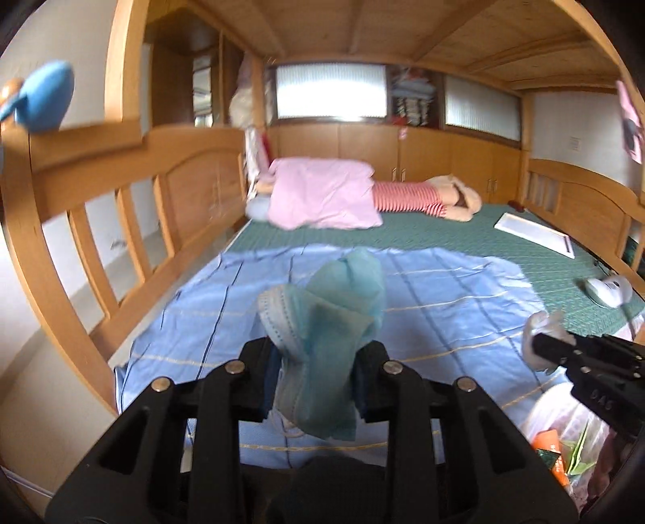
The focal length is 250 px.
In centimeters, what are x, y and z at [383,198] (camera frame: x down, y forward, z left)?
(-30.5, 117.9, -35.5)

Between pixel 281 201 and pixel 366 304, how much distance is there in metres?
0.966

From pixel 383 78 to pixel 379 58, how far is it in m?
0.170

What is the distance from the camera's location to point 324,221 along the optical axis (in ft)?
3.323

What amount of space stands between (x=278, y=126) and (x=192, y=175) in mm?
929

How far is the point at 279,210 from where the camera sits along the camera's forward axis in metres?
1.023

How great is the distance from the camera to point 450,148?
133.8cm

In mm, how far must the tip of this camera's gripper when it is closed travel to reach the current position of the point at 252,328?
405

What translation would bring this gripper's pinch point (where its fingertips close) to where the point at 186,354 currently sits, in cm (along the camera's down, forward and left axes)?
(15.4, 29.1, 25.2)

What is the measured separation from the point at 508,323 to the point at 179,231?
90.8 centimetres

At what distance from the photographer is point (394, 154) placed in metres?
1.410

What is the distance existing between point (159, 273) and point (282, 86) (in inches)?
55.74

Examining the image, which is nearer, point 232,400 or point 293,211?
point 232,400

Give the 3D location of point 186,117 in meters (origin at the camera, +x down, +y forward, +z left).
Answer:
(-1.609, 2.198, 1.438)

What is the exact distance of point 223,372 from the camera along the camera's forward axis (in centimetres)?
7.4

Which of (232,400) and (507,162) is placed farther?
(507,162)

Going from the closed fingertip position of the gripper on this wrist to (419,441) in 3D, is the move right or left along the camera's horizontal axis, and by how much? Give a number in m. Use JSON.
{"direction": "right", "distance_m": 0.027}

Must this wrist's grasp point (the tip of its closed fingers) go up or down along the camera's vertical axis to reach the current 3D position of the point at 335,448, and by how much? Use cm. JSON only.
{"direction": "down", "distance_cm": 23.1}

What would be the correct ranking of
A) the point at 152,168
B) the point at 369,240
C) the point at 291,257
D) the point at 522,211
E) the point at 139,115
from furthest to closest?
1. the point at 522,211
2. the point at 369,240
3. the point at 291,257
4. the point at 152,168
5. the point at 139,115

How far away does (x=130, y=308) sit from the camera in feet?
1.410

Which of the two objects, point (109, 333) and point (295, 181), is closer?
point (109, 333)

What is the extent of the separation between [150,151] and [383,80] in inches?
57.98

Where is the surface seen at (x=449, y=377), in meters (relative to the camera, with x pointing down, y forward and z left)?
(0.209, 0.356, -0.243)

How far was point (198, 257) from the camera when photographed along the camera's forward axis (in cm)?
75.1

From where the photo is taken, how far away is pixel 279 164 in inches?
43.81

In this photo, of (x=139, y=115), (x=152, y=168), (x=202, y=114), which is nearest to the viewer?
(x=139, y=115)

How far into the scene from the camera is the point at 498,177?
136.8cm
